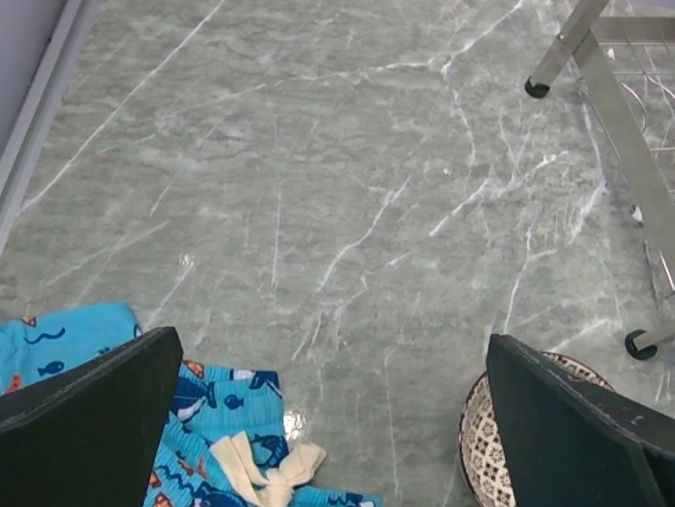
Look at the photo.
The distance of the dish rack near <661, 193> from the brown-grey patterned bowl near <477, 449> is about 24.3 cm.
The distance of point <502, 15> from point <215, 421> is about 48.7 cm.
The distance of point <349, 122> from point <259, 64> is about 9.8 cm.
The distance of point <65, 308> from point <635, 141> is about 43.9 cm.
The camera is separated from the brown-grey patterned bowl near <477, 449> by 30.4 cm.
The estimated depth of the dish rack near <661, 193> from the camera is 39.6 cm.
